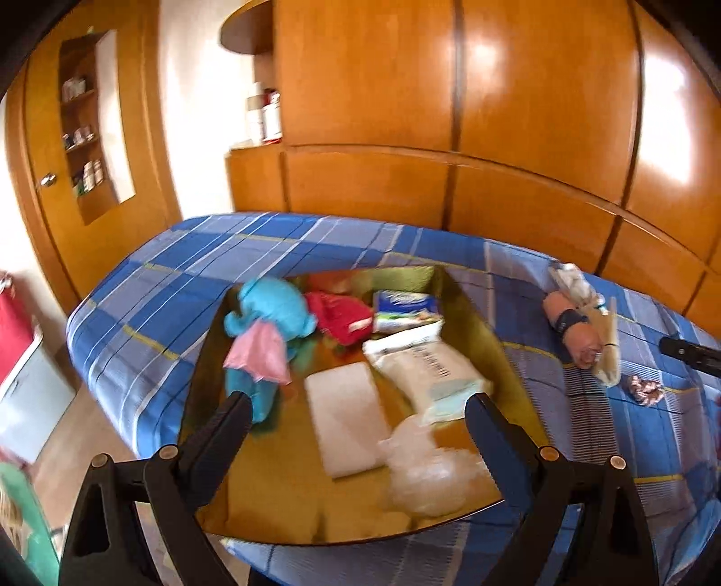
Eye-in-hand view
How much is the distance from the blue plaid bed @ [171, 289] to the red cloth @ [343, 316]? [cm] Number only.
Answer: 33.4
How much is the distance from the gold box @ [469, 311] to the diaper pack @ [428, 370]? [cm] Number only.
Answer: 8.4
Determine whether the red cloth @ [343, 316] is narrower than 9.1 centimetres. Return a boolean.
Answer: True
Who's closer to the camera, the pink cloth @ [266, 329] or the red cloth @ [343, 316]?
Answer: pink cloth
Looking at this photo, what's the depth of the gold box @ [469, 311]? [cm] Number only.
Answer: 28.0
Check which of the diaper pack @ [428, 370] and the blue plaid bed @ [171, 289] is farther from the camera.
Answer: blue plaid bed
